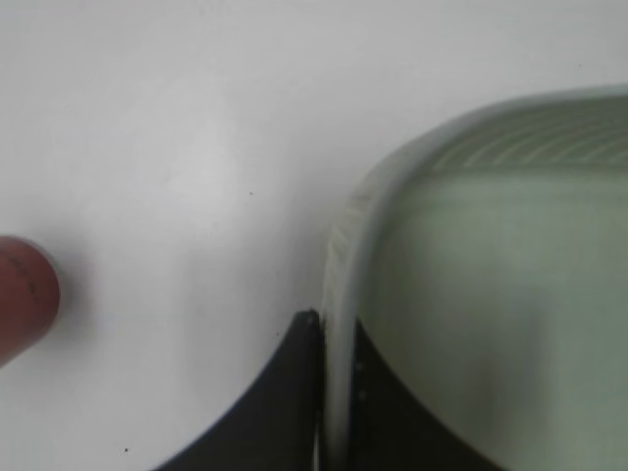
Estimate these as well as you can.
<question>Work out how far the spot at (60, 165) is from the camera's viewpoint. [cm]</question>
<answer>About 24.5 centimetres.</answer>
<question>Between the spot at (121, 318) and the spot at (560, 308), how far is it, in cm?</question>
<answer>About 20.9 centimetres.</answer>
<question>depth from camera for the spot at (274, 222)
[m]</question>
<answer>About 0.252 metres.</answer>
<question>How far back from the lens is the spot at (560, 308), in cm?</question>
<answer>About 20.6 centimetres.</answer>
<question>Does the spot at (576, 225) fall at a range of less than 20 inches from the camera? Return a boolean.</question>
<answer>True</answer>
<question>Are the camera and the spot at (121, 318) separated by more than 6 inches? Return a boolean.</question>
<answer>True</answer>
